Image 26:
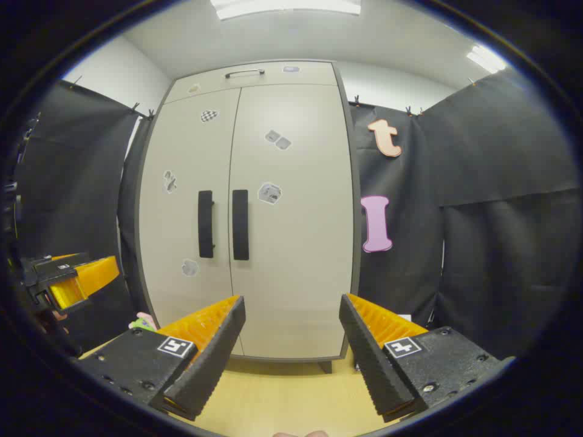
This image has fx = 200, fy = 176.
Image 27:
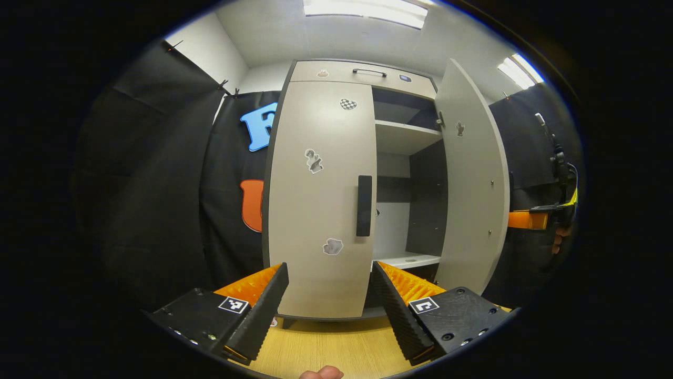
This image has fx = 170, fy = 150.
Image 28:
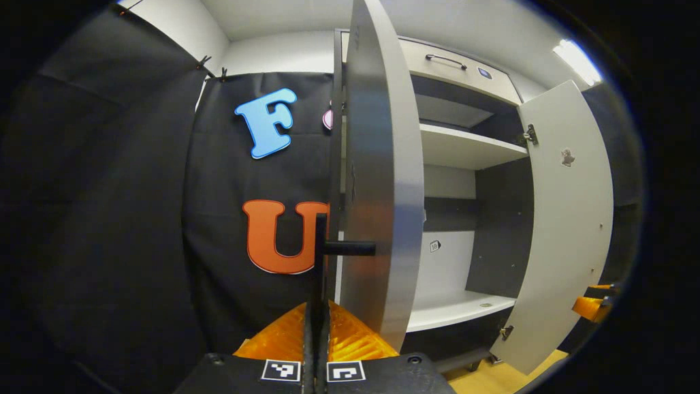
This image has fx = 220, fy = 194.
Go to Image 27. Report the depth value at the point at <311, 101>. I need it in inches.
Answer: 15.3
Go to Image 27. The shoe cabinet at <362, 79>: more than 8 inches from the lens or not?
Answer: yes
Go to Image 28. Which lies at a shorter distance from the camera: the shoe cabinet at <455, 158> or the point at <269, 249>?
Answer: shoe cabinet at <455, 158>
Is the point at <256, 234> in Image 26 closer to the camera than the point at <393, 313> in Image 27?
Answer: no
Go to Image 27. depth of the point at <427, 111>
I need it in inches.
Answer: 19.5
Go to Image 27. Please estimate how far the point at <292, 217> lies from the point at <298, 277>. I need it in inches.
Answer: 6.8
